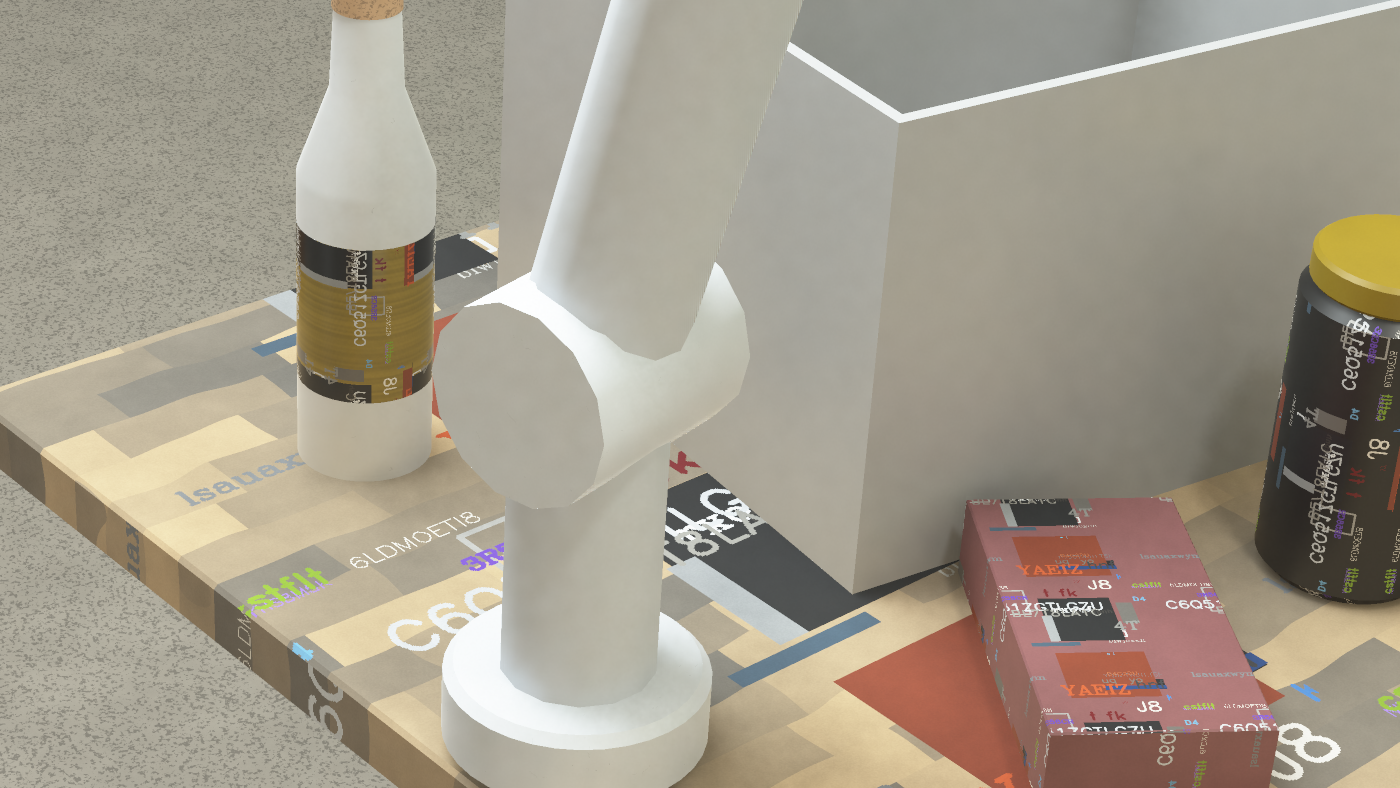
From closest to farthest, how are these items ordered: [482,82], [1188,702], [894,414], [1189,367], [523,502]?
1. [523,502]
2. [1188,702]
3. [894,414]
4. [1189,367]
5. [482,82]

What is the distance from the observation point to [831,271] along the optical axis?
128.5cm

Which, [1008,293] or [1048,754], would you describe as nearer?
[1048,754]

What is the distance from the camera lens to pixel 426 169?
133.2 cm

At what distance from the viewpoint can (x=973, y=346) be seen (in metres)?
1.301

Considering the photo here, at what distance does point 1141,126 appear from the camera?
129.8 centimetres

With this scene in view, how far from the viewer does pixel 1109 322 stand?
1343 mm

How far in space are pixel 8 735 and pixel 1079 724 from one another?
139.1 cm

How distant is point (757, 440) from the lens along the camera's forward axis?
1365 mm

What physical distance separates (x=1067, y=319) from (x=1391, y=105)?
0.610 feet

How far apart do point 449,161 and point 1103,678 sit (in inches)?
85.31

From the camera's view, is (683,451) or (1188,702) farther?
(683,451)

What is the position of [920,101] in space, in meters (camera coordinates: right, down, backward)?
(0.115, -0.153, -1.634)

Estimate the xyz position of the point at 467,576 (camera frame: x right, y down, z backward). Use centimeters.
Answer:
(-9.8, 7.7, -132.4)

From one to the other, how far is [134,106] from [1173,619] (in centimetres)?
230.9

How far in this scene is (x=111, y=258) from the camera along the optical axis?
10.112ft

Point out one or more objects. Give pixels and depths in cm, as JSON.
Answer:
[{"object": "box", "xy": [1112, 646], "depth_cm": 123.9}]

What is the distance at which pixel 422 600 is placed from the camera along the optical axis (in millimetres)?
1306
